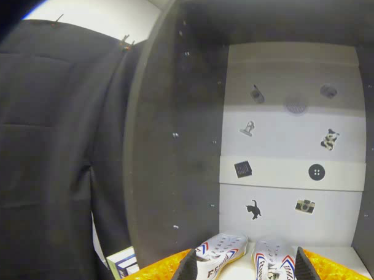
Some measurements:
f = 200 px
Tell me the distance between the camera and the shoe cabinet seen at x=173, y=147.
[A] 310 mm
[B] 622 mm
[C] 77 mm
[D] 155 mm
[A]
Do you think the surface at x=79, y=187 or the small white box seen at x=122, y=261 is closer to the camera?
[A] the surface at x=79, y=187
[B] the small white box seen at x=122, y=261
[B]
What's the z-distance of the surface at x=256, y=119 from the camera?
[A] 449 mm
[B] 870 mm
[A]
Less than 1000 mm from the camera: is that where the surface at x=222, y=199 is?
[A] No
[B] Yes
[B]
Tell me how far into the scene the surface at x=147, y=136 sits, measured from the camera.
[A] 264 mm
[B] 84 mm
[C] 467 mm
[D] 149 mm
[A]
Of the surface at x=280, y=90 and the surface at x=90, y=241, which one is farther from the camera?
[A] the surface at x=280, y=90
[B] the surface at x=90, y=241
[B]
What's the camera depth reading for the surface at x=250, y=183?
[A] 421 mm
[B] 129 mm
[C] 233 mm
[A]
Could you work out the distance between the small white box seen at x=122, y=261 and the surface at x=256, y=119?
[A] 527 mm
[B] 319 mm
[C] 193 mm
[A]
